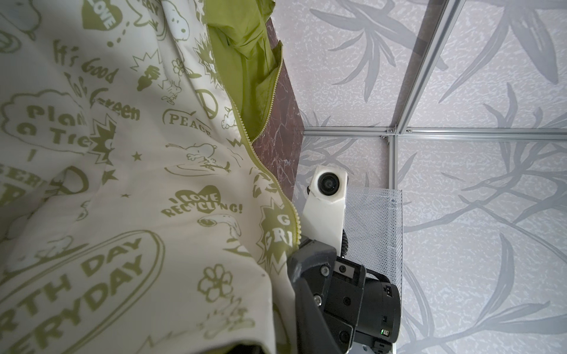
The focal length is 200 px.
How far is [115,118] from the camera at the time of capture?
0.507ft

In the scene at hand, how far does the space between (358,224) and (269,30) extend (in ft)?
2.12

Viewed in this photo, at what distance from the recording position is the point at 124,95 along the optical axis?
0.16 metres

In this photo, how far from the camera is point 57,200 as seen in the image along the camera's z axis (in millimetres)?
117

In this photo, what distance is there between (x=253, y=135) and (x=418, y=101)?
572 mm

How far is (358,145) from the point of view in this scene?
2.817 feet

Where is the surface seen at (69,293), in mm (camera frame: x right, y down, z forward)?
(-79, 41, 73)

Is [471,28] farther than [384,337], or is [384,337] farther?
[471,28]

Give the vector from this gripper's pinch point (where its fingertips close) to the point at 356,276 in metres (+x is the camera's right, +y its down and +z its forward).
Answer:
(0.069, 0.036, 0.089)

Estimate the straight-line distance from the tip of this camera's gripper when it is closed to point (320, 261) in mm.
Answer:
64

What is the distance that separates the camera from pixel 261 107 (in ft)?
1.26

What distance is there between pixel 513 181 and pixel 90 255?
1040 mm

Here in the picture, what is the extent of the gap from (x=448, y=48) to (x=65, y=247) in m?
0.74

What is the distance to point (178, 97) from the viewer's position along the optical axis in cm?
18.7

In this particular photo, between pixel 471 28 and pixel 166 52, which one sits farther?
pixel 471 28

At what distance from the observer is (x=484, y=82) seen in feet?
1.86

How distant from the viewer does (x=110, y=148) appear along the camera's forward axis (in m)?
0.15

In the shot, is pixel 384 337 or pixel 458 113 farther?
pixel 458 113

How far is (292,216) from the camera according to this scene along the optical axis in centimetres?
13.3

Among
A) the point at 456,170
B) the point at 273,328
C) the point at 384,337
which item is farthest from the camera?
the point at 456,170

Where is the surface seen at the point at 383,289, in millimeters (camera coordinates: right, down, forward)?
(116, 122, 229)

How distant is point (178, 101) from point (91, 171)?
3.52 inches

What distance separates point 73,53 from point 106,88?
0.95 inches

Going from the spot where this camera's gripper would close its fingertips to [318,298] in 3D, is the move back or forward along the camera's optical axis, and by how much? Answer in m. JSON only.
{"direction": "forward", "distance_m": 0.061}

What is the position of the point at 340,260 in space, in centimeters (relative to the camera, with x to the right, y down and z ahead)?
(5.7, 7.7, 19.4)

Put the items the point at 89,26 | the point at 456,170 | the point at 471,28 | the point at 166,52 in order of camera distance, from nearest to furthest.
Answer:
1. the point at 89,26
2. the point at 166,52
3. the point at 471,28
4. the point at 456,170

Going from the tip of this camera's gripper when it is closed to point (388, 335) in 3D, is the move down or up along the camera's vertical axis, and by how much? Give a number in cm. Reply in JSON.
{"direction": "down", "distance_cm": 10.8}
